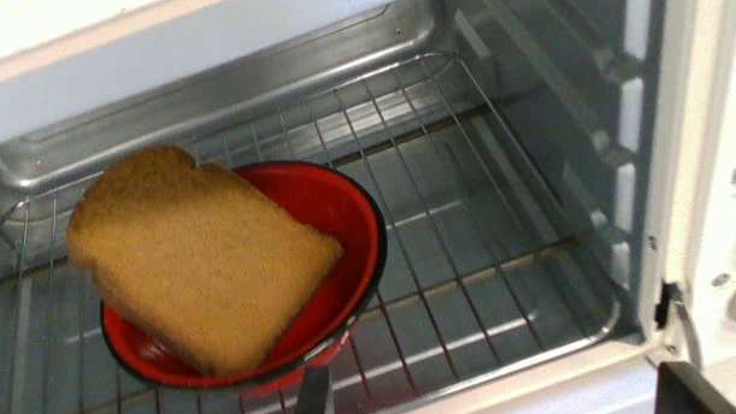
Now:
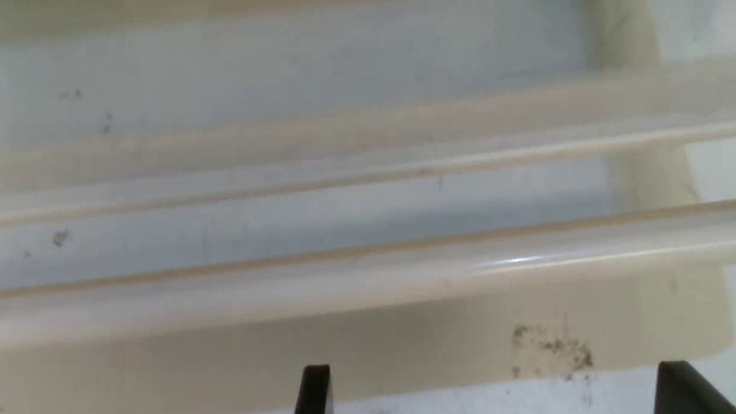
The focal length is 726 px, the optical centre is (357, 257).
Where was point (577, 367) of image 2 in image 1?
out of view
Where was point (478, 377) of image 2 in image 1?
out of view
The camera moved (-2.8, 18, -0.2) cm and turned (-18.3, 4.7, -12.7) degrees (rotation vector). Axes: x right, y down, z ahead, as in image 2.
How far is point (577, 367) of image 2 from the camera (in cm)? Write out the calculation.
Match in image 1: out of view, so can't triangulate
Depth ~ 31.2 cm
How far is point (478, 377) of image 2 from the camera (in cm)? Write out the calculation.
Match in image 1: out of view, so can't triangulate
Depth ~ 31.3 cm
